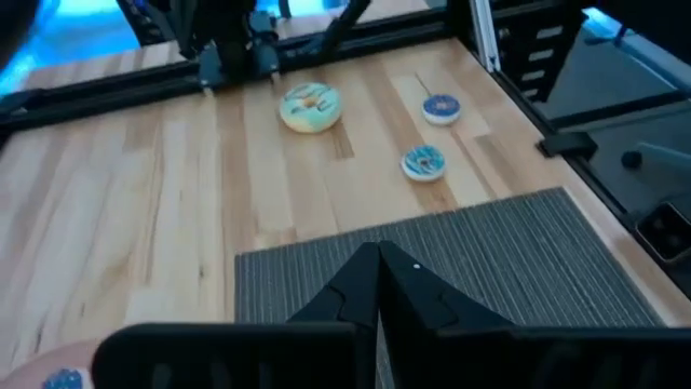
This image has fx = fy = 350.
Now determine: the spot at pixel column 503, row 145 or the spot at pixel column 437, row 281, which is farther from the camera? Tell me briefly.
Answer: My answer is the spot at pixel column 503, row 145.
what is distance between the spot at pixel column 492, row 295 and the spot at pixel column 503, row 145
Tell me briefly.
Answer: Just about 19.8cm.
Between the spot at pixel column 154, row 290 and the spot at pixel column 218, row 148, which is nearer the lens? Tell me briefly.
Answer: The spot at pixel column 154, row 290 is closest.
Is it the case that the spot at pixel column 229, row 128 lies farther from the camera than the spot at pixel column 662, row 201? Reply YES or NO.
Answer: YES
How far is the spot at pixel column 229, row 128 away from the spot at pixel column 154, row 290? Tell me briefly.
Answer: They're about 24.1cm apart.
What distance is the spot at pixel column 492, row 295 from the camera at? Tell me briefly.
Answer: It's about 31.3cm away.
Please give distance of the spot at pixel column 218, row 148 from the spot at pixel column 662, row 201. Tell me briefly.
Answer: 48.1cm
